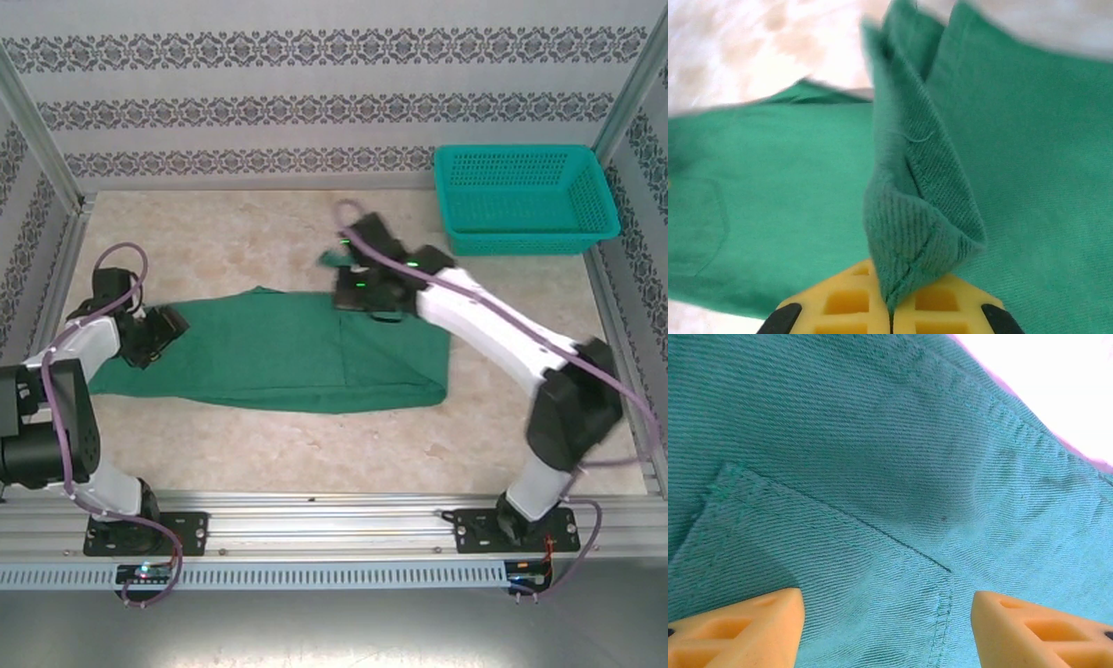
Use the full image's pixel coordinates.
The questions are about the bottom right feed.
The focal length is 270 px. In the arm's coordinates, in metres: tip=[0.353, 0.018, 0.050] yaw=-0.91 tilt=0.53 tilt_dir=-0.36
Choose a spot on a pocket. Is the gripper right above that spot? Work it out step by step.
Pocket: at (828, 563)
Where the gripper would land: (873, 586)
Error right in the image: about -0.018 m
Error up in the image: about 0.014 m
Image right, in the arm's axes = (cos(yaw), sin(yaw)) = (cos(-0.91), sin(-0.91)) = (0.614, -0.790)
Image up, in the arm's axes = (-sin(yaw), cos(yaw)) = (0.790, 0.614)
Move = error right * image right + error up * image up = -0.018 * (0.614, -0.790) + 0.014 * (0.790, 0.614) = (0.000, 0.023) m
Target = tip + move = (0.353, 0.018) + (0.000, 0.023) = (0.353, 0.041) m
Distance to move = sqrt(0.000^2 + 0.023^2) = 0.023 m
Lined up (within 0.02 m)? 0.023 >= 0.02, so no
